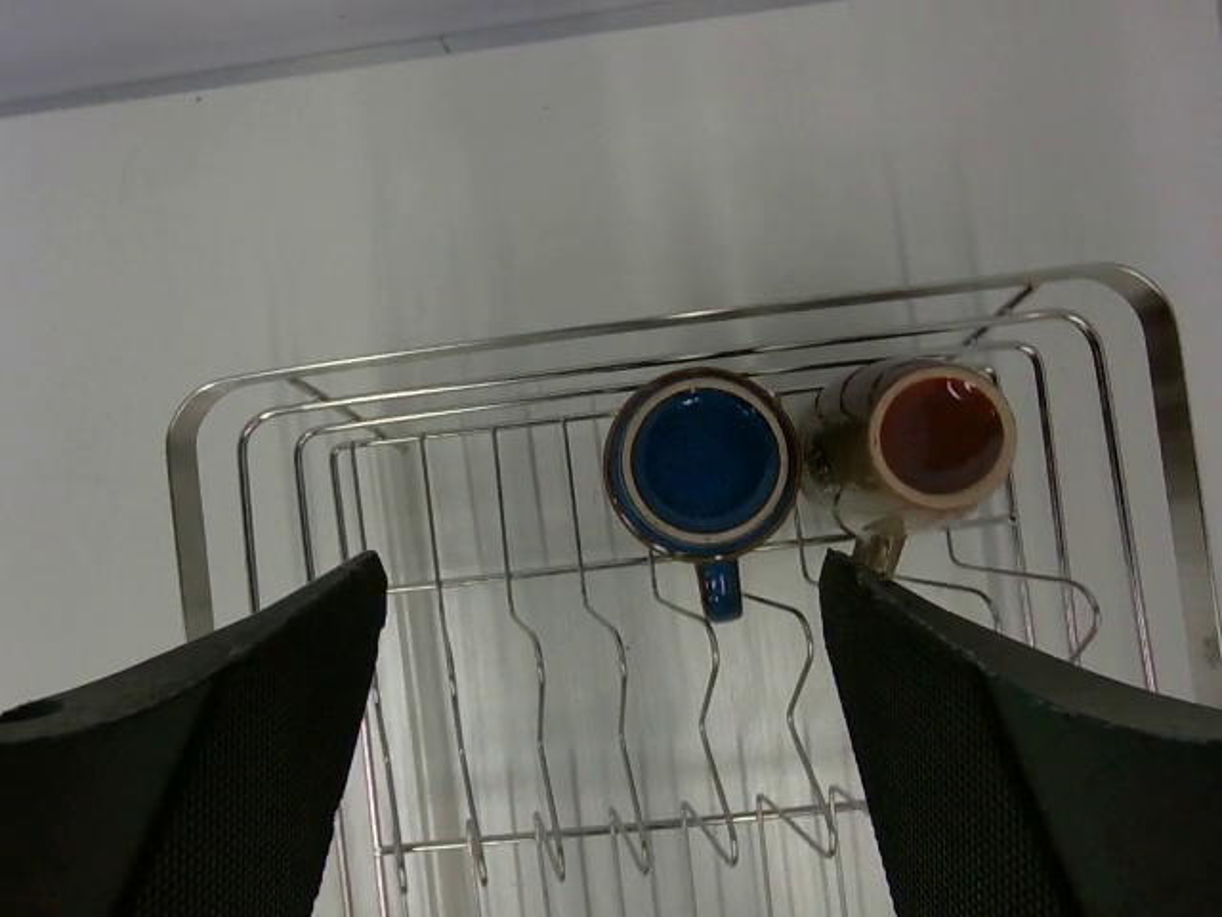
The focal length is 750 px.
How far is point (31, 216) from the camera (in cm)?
34.8
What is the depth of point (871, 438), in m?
0.215
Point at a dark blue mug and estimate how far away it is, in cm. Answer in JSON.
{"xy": [701, 457], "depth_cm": 22.7}
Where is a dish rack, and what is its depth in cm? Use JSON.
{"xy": [579, 749], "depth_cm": 33.1}
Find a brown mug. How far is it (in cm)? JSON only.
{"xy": [909, 440], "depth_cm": 21.6}
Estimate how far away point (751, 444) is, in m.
0.225
